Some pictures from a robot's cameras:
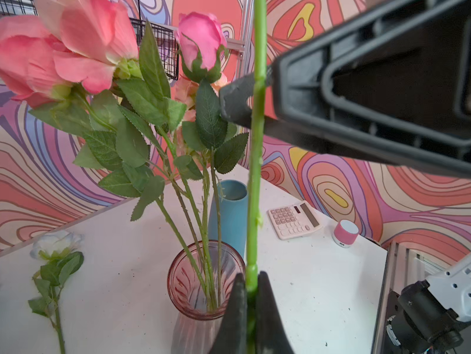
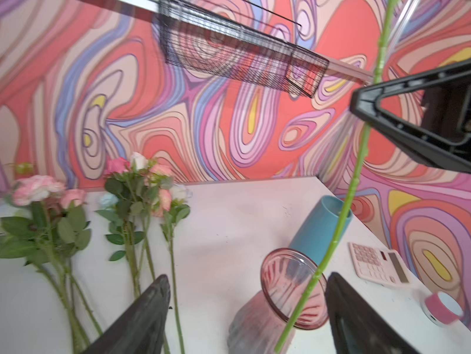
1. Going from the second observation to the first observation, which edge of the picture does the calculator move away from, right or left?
Right.
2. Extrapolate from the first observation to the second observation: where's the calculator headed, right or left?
Right.
